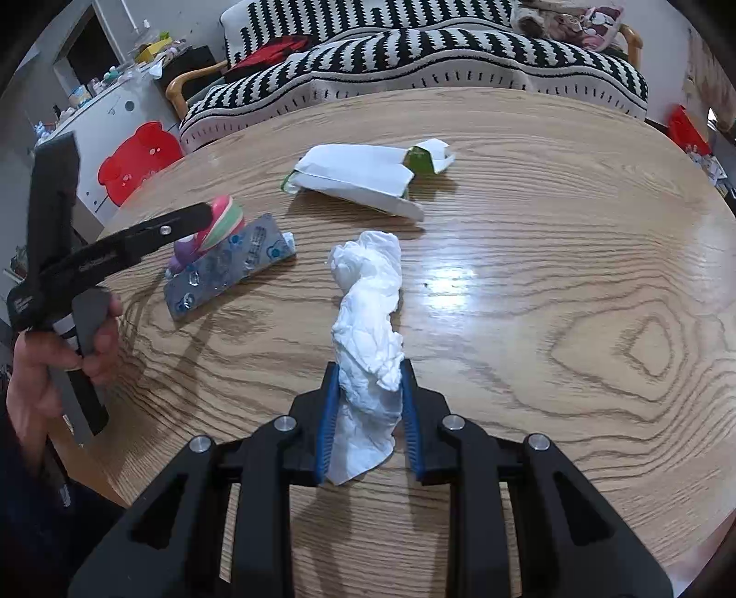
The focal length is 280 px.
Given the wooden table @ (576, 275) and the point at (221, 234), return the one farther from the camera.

the point at (221, 234)

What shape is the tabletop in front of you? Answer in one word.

Round

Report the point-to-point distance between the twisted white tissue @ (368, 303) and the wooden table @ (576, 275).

approximately 122 mm

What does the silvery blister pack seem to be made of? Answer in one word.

Foil

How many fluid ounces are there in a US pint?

There are 16 US fluid ounces in a US pint.

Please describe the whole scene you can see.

My black gripper jaws are on either side of a crumpled white tissue on a table with a wood-grain top, with a torn white and green packet and a silvery blister pack nearby. On the left, a hand holds a black and grey gripper-like device. Behind the table are a seat covered with a black and white patterned throw and a cluttered white cabinet.

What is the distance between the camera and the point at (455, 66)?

approximately 513 mm

